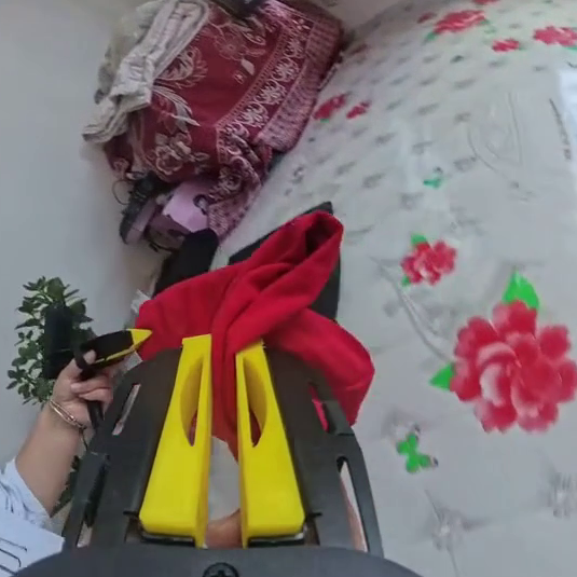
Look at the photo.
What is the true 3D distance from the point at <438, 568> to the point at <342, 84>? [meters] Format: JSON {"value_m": 1.217}
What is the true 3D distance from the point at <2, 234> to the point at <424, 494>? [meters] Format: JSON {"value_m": 1.335}
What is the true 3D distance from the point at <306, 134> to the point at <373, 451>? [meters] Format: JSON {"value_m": 0.913}
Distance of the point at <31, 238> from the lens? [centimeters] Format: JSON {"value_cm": 85.4}
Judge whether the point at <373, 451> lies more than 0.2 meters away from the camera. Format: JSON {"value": true}
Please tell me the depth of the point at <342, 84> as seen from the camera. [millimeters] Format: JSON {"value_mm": 955}
